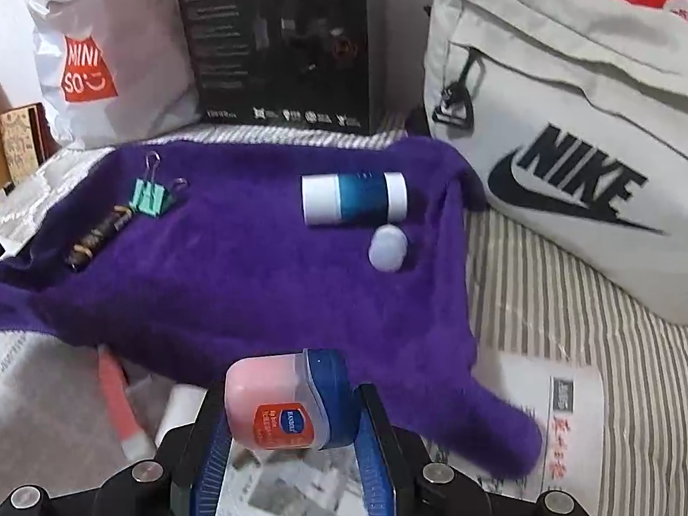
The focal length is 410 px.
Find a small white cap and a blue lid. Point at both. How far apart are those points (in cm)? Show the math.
Small white cap: pixel (390, 241), depth: about 26.0 cm
Blue lid: pixel (327, 367), depth: about 10.4 cm
Gap across the image: about 7.5 cm
Depth gap = 26.0 - 10.4 = 15.6 cm
Total distance = sqrt(gap across the image^2 + depth gap^2) = sqrt(7.5^2 + 15.6^2) = 17.3 cm
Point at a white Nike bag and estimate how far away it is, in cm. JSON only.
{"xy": [605, 123], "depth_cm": 19.7}
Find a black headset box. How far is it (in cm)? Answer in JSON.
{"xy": [283, 9], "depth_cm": 33.7}
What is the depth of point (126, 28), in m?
0.347
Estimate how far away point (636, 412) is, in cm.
17.6
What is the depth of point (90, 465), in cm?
19.7
